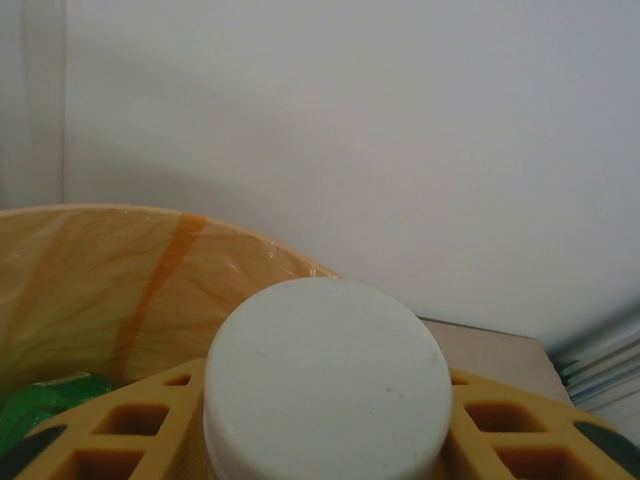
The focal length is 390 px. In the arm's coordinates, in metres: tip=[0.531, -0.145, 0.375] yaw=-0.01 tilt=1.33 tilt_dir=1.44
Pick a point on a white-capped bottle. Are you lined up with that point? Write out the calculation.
White-capped bottle: pixel (325, 390)
Where the gripper would land if it went straight down: (319, 379)
Gap right in the picture ≈ -0.012 m
Gap up in the picture ≈ -0.017 m
Picture right, in the arm's axes = (cos(yaw), sin(yaw)) = (cos(-0.01), sin(-0.01)) = (1.000, -0.010)
Picture up, in the arm's axes = (-sin(yaw), cos(yaw)) = (0.010, 1.000)
Move = gap right · picture right + gap up · picture up = -0.012 · (1.000, -0.010) + (-0.017) · (0.010, 1.000) = (-0.012, -0.017) m
New position = tip + move = (0.531, -0.145) + (-0.012, -0.017) = (0.519, -0.162) m
Length of the move = √((-0.012)² + (-0.017)²) = 0.021 m
Lined up (within 0.02 m)? 0.021 ≥ 0.02, so no
